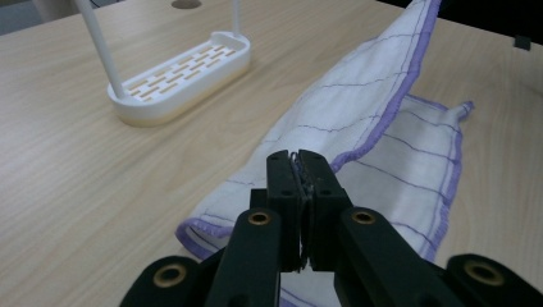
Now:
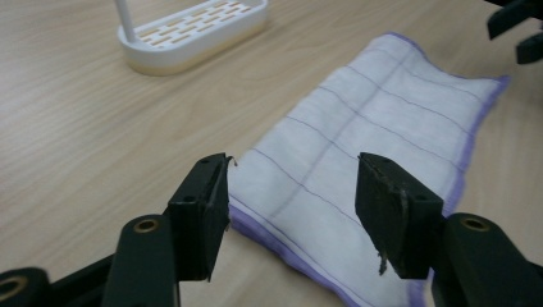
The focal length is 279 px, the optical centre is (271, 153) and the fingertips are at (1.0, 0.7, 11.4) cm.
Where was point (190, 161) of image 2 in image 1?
[182, 214]
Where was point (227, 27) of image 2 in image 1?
[212, 73]
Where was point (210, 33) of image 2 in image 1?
[196, 81]
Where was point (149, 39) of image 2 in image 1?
[138, 91]
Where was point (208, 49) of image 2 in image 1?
[195, 96]
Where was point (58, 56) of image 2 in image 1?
[50, 116]
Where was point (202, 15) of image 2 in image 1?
[189, 63]
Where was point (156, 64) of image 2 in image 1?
[145, 117]
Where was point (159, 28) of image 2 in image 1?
[147, 79]
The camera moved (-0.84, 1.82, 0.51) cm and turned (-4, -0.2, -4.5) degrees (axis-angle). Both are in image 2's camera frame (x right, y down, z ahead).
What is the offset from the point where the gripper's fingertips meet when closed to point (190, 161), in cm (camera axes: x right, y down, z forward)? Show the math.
Match in image 1: (182, 214)
Lens distortion: small
Corrected for the turn = (182, 214) rotated by (4, 0.2, 4.5) degrees = (180, 187)
Disparity in y = 187 - 161 = 26 px
Pixels from centre = 187 - 153 = 34 px
Depth = (focal length * move down - pixels from centre * move ahead) / disparity = (279 * 1.82 - 34 * 0.51) / 26 = (507.78 - 17.34) / 26 = 490.44 / 26 = 18.9 cm
Right of the camera = (x - centre x) * depth / focal length = (190 - 271) * 18.9 / 279 = -5.5 cm
Down from the camera = (y - centre y) * depth / focal length = (161 - 153) * 18.9 / 279 = 0.5 cm
From the fingertips = (right, down, depth) - fingertips = (-5.5, 0.5, 18.9) - (1.0, 0.7, 11.4) = (-6.5, -0.2, 7.5) cm
Is that point where the fingertips would close? no
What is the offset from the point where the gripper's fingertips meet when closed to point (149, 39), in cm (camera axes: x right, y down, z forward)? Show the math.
Match in image 1: (138, 91)
Lens distortion: small
Corrected for the turn = (138, 91) rotated by (4, 0.2, 4.5) degrees = (143, 60)
Disparity in y = 60 - 39 = 21 px
Pixels from centre = 60 - 153 = -93 px
Depth = (focal length * move down - pixels from centre * move ahead) / disparity = (279 * 1.82 - (-93) * 0.51) / 21 = (507.78 - (-47.43)) / 21 = 555.21 / 21 = 26.4 cm
Right of the camera ~ -11.7 cm
Down from the camera ~ -11.0 cm
From the fingertips = (right, down, depth) - fingertips = (-11.7, -11.0, 26.4) - (1.0, 0.7, 11.4) = (-12.7, -11.7, 15.0) cm
Is that point where the fingertips would close? no
